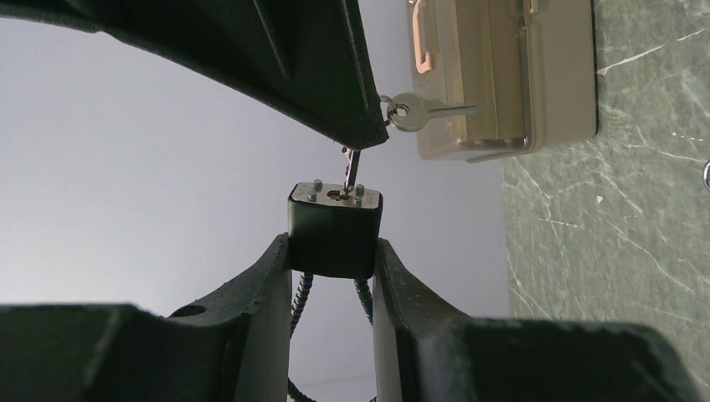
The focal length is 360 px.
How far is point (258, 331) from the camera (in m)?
0.083
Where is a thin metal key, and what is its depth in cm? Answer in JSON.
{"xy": [422, 109], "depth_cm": 12.8}
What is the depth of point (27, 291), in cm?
67.8
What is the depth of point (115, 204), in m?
0.685
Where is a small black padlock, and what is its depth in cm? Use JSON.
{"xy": [333, 217], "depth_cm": 12.5}
